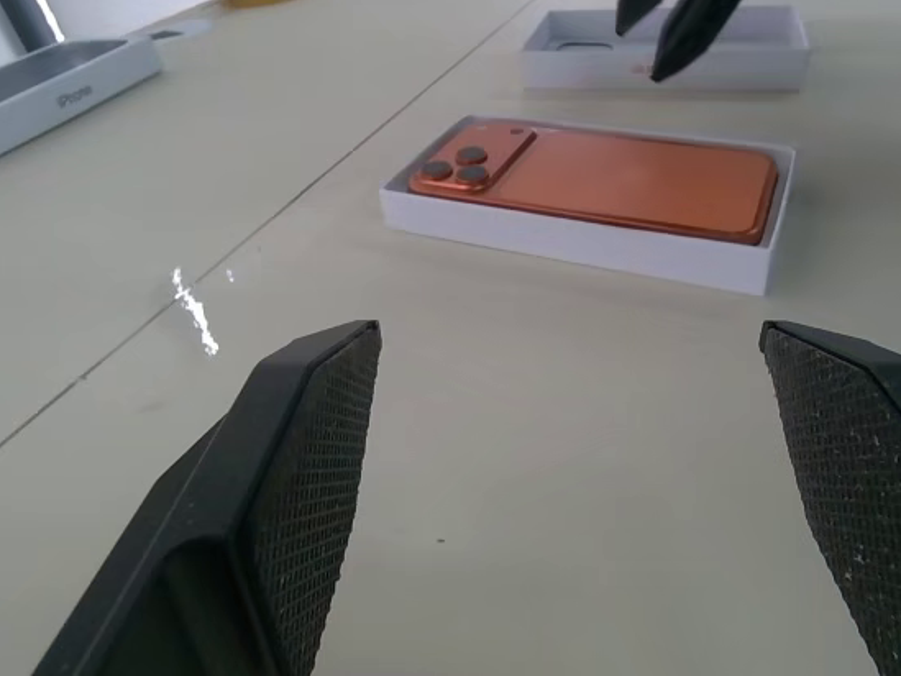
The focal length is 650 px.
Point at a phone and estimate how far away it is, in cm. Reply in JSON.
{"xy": [701, 191], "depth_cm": 27.5}
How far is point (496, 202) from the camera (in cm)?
28.7
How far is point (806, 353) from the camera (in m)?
0.090
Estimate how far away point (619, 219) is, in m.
0.267
